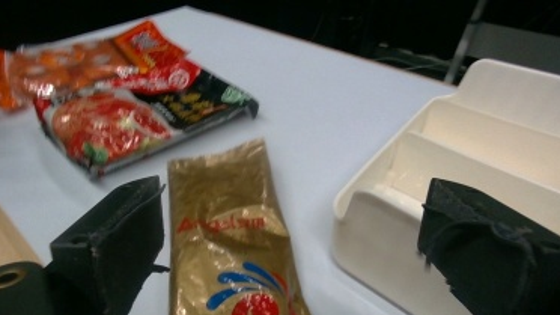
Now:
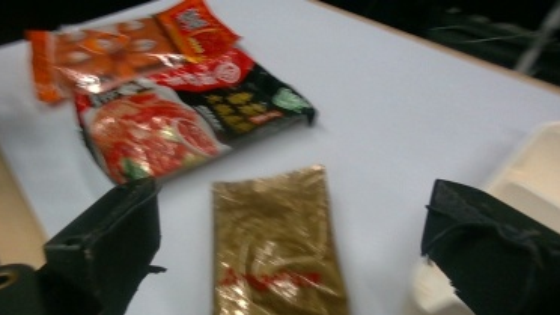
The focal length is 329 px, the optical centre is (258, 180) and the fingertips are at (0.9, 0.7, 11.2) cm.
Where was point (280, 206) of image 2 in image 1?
[227, 173]
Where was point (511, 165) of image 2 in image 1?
[409, 123]
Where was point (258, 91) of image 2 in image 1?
[205, 91]
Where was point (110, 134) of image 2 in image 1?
[70, 127]
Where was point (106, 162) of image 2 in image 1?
[66, 148]
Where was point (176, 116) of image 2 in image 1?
[133, 111]
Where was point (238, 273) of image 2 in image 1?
[192, 220]
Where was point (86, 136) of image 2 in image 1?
[47, 129]
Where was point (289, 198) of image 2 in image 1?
[235, 167]
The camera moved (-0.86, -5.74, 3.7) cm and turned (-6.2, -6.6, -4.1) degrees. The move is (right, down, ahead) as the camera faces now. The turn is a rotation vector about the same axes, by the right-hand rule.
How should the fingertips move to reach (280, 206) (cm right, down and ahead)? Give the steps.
Match in image 1: (227, 173)
Lens distortion: small
With the camera's turn undone = (227, 173) rotated by (6.2, 6.6, 4.1) degrees = (267, 136)
Shift in y = 136 - 206 = -70 px
Pixels from centre = 136 - 180 = -44 px
Depth = (focal length * move down - pixels from centre * move ahead) / shift = (329 * (-5.74) - (-44) * 3.7) / (-70) = (-1888.46 - (-162.8)) / (-70) = -1725.66 / (-70) = 24.7 cm
Right of the camera = (x - centre x) * depth / focal length = (280 - 258) * 24.7 / 329 = 1.7 cm
Down from the camera = (y - centre y) * depth / focal length = (206 - 180) * 24.7 / 329 = 2.0 cm
From the fingertips = (right, down, depth) - fingertips = (1.7, 2.0, 24.7) - (0.9, 0.7, 11.2) = (0.8, 1.3, 13.5) cm
Between the fingers? no
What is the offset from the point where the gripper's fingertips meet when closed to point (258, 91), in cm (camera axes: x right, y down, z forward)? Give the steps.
Match in image 1: (205, 91)
Lens distortion: small
With the camera's turn undone = (205, 91) rotated by (6.2, 6.6, 4.1) degrees = (250, 50)
Shift in y = 50 - 91 = -41 px
Pixels from centre = 50 - 180 = -130 px
Depth = (focal length * move down - pixels from centre * move ahead) / shift = (329 * (-5.74) - (-130) * 3.7) / (-41) = (-1888.46 - (-481)) / (-41) = -1407.46 / (-41) = 34.3 cm
Right of the camera = (x - centre x) * depth / focal length = (258 - 258) * 34.3 / 329 = 0.0 cm
Down from the camera = (y - centre y) * depth / focal length = (91 - 180) * 34.3 / 329 = -9.3 cm
From the fingertips = (right, down, depth) - fingertips = (0.0, -9.3, 34.3) - (0.9, 0.7, 11.2) = (-0.9, -10.0, 23.1) cm
Between the fingers? no
